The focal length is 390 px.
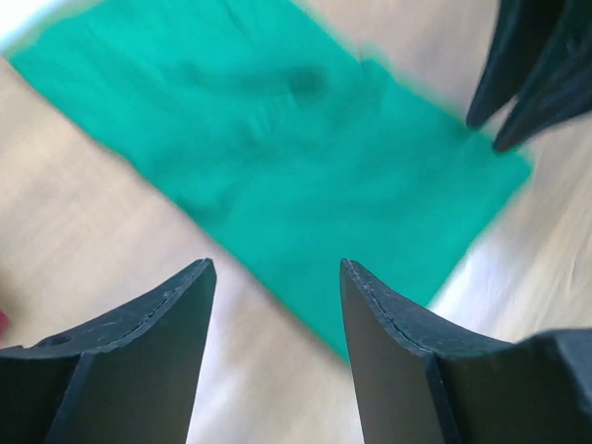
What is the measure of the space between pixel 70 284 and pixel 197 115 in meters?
0.162

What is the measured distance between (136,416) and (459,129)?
0.330 metres

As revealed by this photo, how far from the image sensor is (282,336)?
283 mm

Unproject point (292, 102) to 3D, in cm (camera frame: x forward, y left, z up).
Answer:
(32.5, 0.3, 10.1)

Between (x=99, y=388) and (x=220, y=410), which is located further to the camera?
(x=220, y=410)

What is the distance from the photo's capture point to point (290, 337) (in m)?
0.284

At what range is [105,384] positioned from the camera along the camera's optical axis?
0.065 metres

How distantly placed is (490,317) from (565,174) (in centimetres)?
14.6

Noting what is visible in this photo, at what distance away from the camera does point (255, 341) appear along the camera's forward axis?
28.1cm

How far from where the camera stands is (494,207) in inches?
12.50

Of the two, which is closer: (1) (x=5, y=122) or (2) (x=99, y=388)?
(2) (x=99, y=388)

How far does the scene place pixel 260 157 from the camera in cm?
31.3

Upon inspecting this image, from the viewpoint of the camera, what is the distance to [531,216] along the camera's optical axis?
0.321 m

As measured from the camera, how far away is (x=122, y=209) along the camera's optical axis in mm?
296

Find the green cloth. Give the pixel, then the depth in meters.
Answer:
(269,150), 0.314 meters

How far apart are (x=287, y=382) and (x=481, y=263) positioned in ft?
0.584

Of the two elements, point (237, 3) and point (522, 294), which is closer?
point (522, 294)

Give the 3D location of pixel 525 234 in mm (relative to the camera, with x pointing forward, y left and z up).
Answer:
(317, -189, -10)
